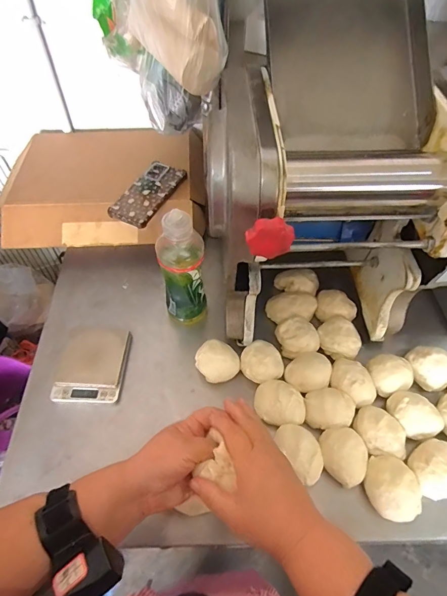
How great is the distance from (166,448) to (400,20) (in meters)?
0.569

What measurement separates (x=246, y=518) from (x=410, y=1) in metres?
0.602

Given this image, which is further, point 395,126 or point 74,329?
point 74,329

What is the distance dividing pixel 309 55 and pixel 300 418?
0.483m

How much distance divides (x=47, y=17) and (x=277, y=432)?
0.862 m

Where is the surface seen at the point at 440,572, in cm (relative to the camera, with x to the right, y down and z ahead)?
(64.9, 81.9, 109.9)

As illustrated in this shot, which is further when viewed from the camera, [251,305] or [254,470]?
[251,305]

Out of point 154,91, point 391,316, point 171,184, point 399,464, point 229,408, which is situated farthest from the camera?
point 171,184

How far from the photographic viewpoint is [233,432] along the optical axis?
363 mm

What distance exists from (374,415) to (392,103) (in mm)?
413

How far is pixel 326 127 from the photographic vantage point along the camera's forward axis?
0.445m

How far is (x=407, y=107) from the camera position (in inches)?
17.41

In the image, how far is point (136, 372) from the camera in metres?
0.606

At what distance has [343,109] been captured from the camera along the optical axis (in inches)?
17.74

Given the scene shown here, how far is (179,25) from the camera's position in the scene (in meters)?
0.409

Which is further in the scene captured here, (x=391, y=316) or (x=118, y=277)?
(x=118, y=277)

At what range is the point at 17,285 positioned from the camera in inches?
37.79

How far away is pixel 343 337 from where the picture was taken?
0.602 m

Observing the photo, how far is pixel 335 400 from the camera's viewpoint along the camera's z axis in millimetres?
537

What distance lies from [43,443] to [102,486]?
0.839ft

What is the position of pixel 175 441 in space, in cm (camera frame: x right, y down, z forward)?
(-4.9, 14.4, 37.1)

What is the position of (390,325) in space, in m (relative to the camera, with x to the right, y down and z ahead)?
(0.269, 0.044, 0.593)

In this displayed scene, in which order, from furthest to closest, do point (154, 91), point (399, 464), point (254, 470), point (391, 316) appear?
point (154, 91)
point (391, 316)
point (399, 464)
point (254, 470)
